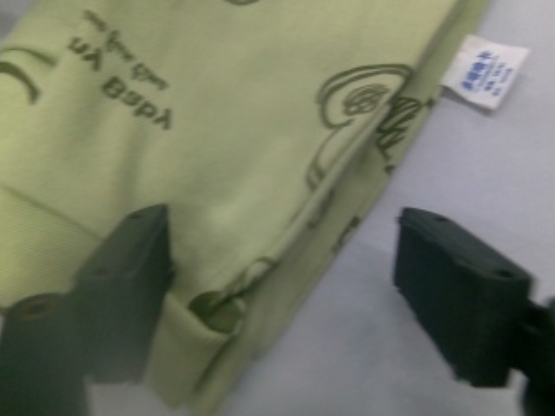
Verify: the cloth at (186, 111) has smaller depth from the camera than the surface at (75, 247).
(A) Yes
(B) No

B

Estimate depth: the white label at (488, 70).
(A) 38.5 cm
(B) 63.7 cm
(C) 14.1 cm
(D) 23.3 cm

C

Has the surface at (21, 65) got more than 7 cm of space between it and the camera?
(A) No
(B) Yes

B

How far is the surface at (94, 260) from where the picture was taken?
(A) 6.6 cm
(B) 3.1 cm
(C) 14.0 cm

A

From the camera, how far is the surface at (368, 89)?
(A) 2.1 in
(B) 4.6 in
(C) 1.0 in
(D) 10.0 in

B

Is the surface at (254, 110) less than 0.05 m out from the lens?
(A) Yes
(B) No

B

